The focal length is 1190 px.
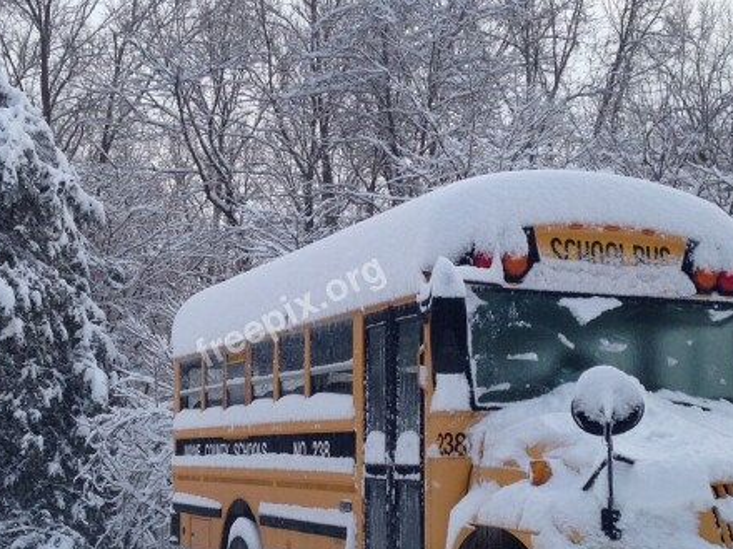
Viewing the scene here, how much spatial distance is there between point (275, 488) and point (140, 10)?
18.2 meters

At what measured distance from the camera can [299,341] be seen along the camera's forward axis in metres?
8.45

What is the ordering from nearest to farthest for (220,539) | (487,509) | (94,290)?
(487,509) < (220,539) < (94,290)

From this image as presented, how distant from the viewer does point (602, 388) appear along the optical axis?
16.2ft

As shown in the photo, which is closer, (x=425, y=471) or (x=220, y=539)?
(x=425, y=471)

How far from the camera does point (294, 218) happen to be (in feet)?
59.7

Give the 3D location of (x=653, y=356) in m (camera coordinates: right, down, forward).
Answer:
(1.56, 0.45, 6.50)

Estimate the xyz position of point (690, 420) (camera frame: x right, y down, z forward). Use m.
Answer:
(1.65, 0.74, 6.05)

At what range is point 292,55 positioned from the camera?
23.1 meters

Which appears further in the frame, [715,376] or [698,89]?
[698,89]

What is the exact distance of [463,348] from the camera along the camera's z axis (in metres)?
6.24

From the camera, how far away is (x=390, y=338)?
7.07 meters

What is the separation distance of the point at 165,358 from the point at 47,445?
221 centimetres

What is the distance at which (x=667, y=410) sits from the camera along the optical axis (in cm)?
621

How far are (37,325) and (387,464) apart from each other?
1013cm

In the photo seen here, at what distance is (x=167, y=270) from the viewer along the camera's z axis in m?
21.4

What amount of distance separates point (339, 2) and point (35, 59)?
6497mm

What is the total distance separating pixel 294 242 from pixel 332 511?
34.0 feet

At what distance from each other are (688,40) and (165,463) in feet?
43.6

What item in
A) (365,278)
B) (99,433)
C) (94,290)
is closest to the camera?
(365,278)

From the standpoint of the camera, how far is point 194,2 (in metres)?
24.9

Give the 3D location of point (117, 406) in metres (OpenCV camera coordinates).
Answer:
(-3.68, 1.95, 17.30)
